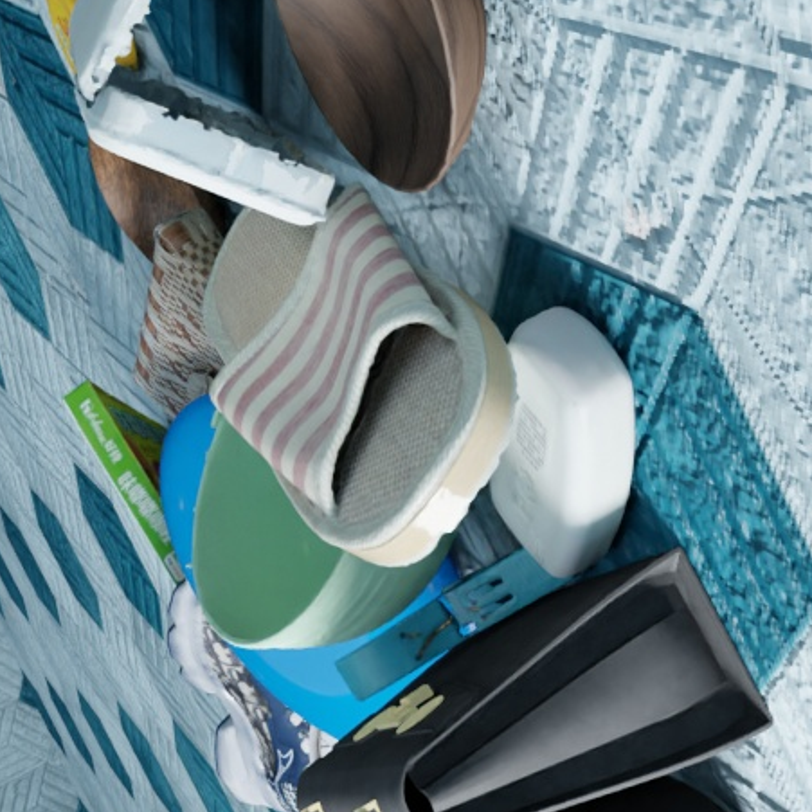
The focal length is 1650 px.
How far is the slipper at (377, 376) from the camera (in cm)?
64.4
